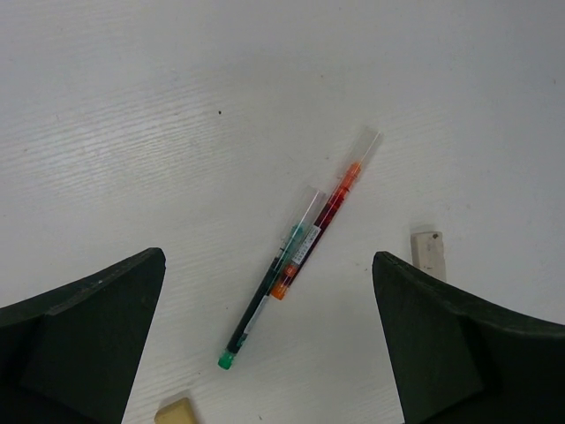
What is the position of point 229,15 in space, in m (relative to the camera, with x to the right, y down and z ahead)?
(-0.035, -0.145, 0.246)

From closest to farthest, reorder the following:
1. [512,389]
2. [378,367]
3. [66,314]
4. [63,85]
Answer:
1. [512,389]
2. [66,314]
3. [63,85]
4. [378,367]

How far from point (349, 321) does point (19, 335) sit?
0.219 meters

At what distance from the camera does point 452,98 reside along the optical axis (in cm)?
26.5

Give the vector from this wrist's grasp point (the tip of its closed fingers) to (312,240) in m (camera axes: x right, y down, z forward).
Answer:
(0.029, 0.000, 0.094)

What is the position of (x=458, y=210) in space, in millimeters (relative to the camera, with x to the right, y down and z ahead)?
(138, -5, 265)

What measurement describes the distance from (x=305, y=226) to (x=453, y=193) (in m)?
0.119

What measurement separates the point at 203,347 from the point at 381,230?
0.507ft

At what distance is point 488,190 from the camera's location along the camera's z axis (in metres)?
0.268

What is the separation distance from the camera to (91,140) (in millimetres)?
234

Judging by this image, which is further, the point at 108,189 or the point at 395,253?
the point at 395,253

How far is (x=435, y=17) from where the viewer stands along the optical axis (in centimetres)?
26.4

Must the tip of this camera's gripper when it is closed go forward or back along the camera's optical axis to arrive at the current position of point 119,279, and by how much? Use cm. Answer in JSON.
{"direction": "back", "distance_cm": 4.0}

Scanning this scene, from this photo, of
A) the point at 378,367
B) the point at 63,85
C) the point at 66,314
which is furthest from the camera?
the point at 378,367

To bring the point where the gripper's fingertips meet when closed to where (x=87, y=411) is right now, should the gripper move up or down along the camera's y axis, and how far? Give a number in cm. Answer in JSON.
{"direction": "down", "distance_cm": 3.6}

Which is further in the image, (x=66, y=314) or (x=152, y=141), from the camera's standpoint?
(x=152, y=141)

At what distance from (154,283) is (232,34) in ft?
0.625

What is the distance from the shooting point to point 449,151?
264 millimetres

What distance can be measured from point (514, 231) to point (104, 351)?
0.293 meters

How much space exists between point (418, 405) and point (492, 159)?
0.233 metres

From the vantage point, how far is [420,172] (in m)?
0.261

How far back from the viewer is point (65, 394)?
0.272 feet

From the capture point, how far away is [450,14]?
0.265 meters

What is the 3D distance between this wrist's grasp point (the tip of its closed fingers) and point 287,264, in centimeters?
9.6

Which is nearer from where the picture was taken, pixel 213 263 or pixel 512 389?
pixel 512 389

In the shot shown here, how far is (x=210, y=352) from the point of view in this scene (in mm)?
242

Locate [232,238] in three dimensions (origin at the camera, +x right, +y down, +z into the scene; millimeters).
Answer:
(-33, 15, 245)
